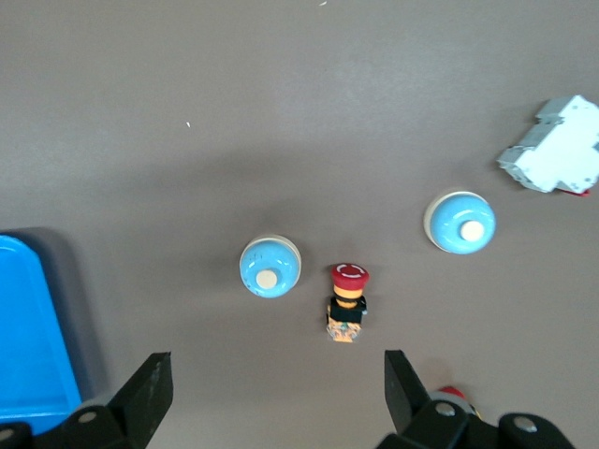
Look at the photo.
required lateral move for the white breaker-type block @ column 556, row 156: right
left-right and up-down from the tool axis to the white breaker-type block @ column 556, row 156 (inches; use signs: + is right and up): 9.3, 4.0
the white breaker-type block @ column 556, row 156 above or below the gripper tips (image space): above
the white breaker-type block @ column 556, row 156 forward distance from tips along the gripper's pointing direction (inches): 6.4
